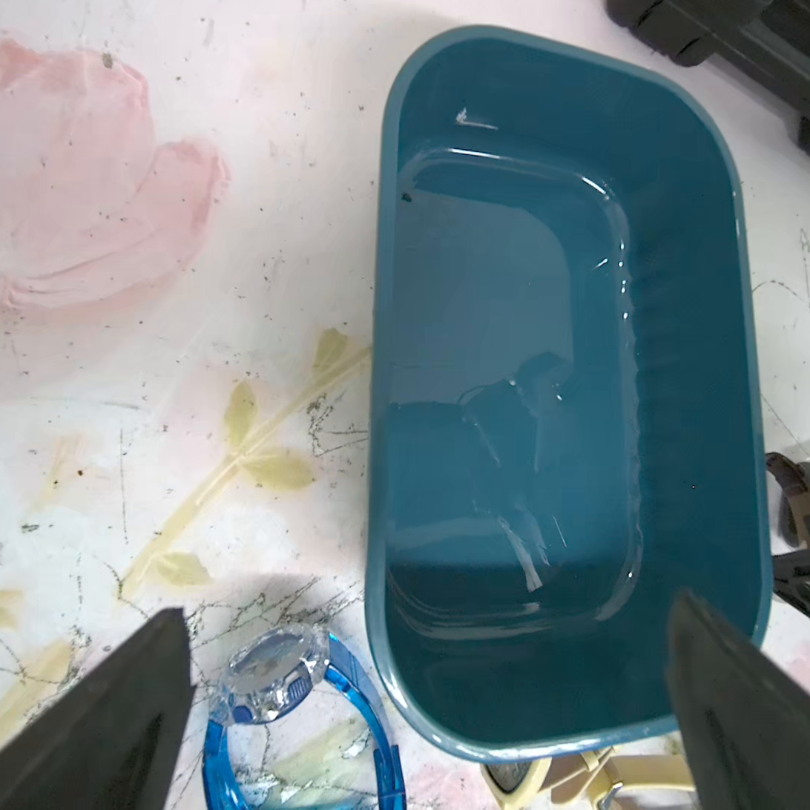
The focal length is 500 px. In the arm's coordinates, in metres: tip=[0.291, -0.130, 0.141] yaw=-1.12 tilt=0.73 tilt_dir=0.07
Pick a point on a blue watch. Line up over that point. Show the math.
Blue watch: at (297, 656)
Going straight down, the gripper lands at: (368, 568)
Offset right in the picture ≈ -0.017 m
Offset up in the picture ≈ -0.034 m
Picture right, in the arm's axes = (cos(yaw), sin(yaw)) = (cos(-1.12), sin(-1.12)) = (0.436, -0.900)
Picture up, in the arm's axes = (-sin(yaw), cos(yaw)) = (0.900, 0.436)
Move = offset right · picture right + offset up · picture up = -0.017 · (0.436, -0.900) + (-0.034) · (0.900, 0.436) = (-0.038, 0.000) m
Goal = tip + move = (0.291, -0.130) + (-0.038, 0.000) = (0.253, -0.130) m
Distance to move = √((-0.038)² + 0.000²) = 0.038 m
Lined up before moving (within 0.02 m)? 0.038 ≥ 0.02, so no
